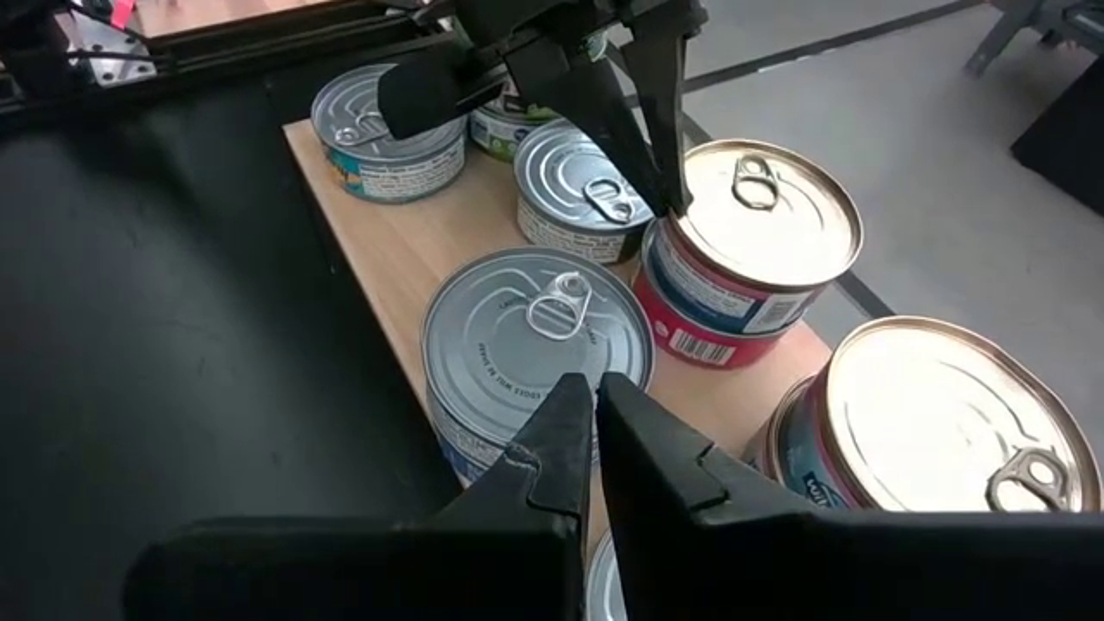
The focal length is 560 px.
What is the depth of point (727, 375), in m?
0.281
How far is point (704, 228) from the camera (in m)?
0.233
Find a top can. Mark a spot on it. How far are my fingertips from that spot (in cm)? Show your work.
Where the fingertips would meet: pixel (605, 402), depth ≈ 10.9 cm
Top can: pixel (768, 223), depth ≈ 23.8 cm
Forward = object depth − fingertip depth = 23.8 − 10.9 = 12.9 cm
Right of the fingertips ≈ 8.2 cm
Down from the fingertips ≈ -5.4 cm
Total distance = √(forward² + right² + down²) = √(12.9² + 8.2² + (-5.4)²) = 16.2 cm
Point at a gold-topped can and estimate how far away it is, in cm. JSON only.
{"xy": [925, 428], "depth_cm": 18.0}
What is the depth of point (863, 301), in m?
1.533
